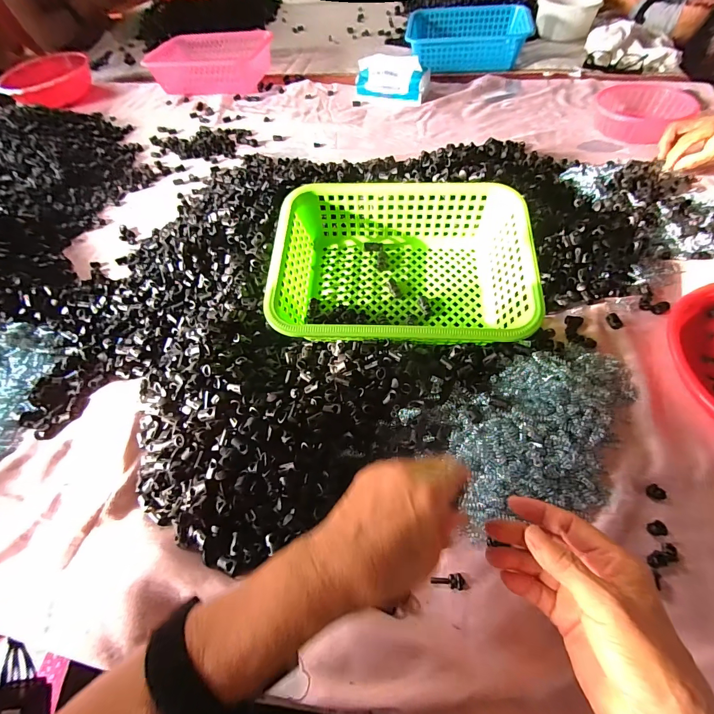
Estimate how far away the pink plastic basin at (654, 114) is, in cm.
72.3
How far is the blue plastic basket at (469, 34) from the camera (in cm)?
92.0
